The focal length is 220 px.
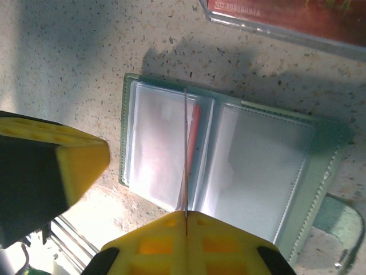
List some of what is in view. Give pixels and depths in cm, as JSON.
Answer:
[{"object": "holder", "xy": [262, 165], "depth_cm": 13.5}]

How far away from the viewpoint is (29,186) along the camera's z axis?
0.348 feet

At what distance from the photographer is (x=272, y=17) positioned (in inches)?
4.54

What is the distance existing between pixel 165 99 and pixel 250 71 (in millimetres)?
60

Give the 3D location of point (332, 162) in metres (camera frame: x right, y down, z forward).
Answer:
(0.078, 0.012, 0.116)

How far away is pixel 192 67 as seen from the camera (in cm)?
15.6

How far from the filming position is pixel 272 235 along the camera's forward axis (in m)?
0.14

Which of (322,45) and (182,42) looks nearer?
(322,45)

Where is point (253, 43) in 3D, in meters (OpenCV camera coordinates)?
(0.041, -0.056, 0.131)

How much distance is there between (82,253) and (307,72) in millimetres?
342

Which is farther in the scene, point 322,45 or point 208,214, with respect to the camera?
point 208,214

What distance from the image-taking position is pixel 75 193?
0.12m

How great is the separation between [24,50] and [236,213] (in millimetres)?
315

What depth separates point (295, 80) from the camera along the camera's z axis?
0.12 metres

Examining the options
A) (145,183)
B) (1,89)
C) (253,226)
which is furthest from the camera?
(1,89)

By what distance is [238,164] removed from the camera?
0.473 feet

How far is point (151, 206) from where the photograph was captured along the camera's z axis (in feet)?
0.69

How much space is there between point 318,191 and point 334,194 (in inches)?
0.44
